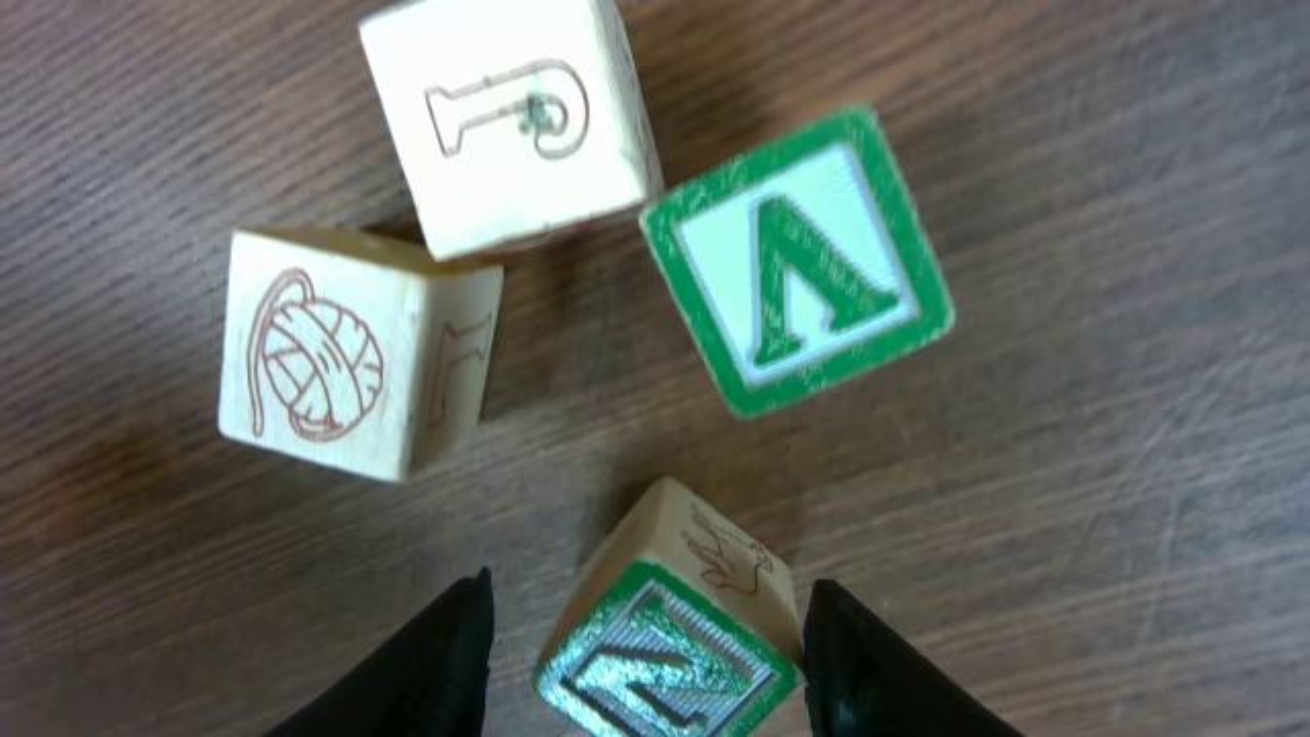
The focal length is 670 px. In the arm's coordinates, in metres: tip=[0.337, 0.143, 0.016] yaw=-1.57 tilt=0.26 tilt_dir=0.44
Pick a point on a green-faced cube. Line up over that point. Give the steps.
Green-faced cube: at (789, 242)
Spot straight below the gripper: (647, 611)
Offset right in the picture ≈ 0.017 m
Offset up in the picture ≈ 0.051 m
Picture right, in the arm's axes = (cos(yaw), sin(yaw)) = (cos(-1.57), sin(-1.57)) = (0.001, -1.000)
Picture up, in the arm's axes = (-sin(yaw), cos(yaw)) = (1.000, 0.001)
Move = offset right × picture right + offset up × picture up = 0.017 × (0.001, -1.000) + 0.051 × (1.000, 0.001) = (0.051, -0.017) m
New position = tip + move = (0.337, 0.143) + (0.051, -0.017) = (0.388, 0.126) m
Length of the move = √(0.051² + (-0.017)²) = 0.054 m
Lined up before the move (within 0.02 m)? 0.054 ≥ 0.02, so no
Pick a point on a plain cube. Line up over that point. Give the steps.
Plain cube: at (502, 72)
Spot straight below the gripper: (647, 611)
Offset right in the picture ≈ -0.018 m
Offset up in the picture ≈ 0.071 m
Picture right, in the arm's axes = (cos(yaw), sin(yaw)) = (cos(-1.57), sin(-1.57)) = (0.001, -1.000)
Picture up, in the arm's axes = (-sin(yaw), cos(yaw)) = (1.000, 0.001)
Move = offset right × picture right + offset up × picture up = -0.018 × (0.001, -1.000) + 0.071 × (1.000, 0.001) = (0.071, 0.018) m
New position = tip + move = (0.337, 0.143) + (0.071, 0.018) = (0.408, 0.161) m
Length of the move = √(0.071² + 0.018²) = 0.073 m
Lined up before the move (within 0.02 m)? 0.073 ≥ 0.02, so no
